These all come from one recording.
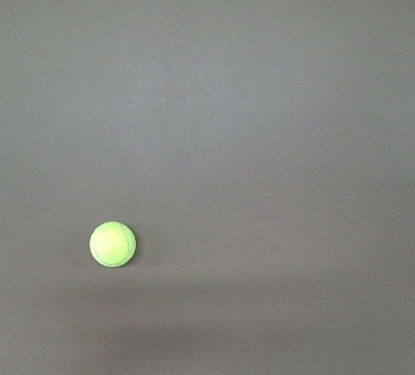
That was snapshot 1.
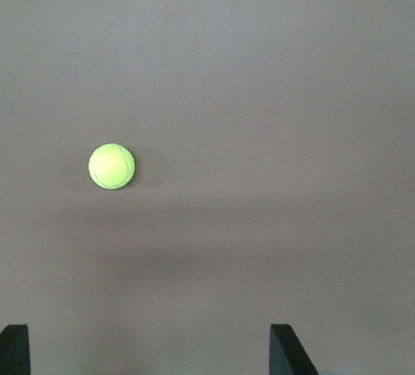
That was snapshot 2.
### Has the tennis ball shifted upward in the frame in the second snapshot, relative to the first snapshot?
yes

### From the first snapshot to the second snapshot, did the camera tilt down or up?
down

